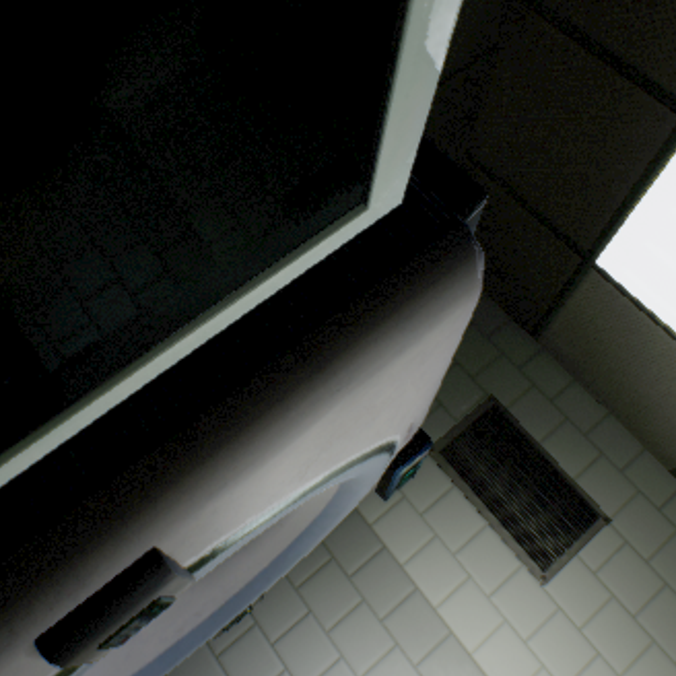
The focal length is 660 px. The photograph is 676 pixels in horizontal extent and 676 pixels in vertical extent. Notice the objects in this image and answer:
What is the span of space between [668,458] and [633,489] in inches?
9.7

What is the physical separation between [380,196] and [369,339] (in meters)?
0.34

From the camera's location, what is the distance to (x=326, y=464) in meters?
1.66

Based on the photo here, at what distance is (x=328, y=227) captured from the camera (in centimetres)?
116

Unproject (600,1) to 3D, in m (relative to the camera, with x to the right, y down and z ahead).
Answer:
(0.88, -1.14, 2.17)

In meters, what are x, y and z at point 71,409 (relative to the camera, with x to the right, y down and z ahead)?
(-0.43, 0.11, 1.04)

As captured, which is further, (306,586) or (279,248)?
(306,586)

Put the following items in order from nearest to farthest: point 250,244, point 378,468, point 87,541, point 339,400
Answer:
point 250,244, point 87,541, point 339,400, point 378,468

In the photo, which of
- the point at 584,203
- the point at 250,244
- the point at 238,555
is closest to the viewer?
the point at 250,244

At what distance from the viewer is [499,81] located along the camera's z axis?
110 inches

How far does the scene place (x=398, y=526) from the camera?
3667 millimetres

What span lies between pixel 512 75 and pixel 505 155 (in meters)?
0.46

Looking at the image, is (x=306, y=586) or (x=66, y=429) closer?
(x=66, y=429)

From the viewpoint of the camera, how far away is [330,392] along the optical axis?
1372mm

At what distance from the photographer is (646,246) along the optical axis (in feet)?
9.09

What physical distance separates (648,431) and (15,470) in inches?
134

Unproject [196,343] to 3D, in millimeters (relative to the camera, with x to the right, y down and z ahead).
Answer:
(-249, 3, 1141)

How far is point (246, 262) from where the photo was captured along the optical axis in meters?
1.05

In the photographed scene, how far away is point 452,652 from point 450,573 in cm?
35

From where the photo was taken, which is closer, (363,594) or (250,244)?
(250,244)

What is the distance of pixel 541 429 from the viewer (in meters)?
3.87

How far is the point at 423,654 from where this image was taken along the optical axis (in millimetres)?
3455

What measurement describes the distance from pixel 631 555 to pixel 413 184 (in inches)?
114
